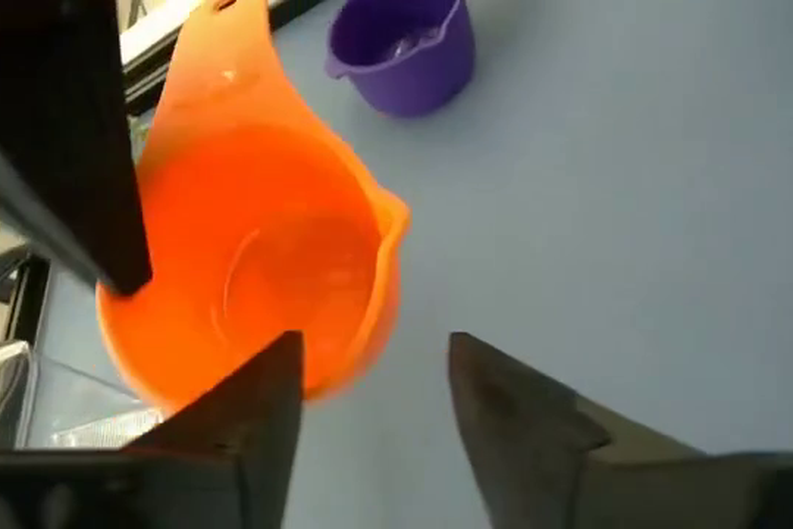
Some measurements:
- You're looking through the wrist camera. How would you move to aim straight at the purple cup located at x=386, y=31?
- The horizontal and vertical correction to target the purple cup located at x=386, y=31 is 2.3 centimetres to the right and 9.6 centimetres up.
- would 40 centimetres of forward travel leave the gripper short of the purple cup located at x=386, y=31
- nope
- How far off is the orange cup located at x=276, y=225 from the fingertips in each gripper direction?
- For the jaws to reach the orange cup located at x=276, y=225, they need to travel 2.9 centimetres to the left, 1.7 centimetres up and 5.0 centimetres forward.
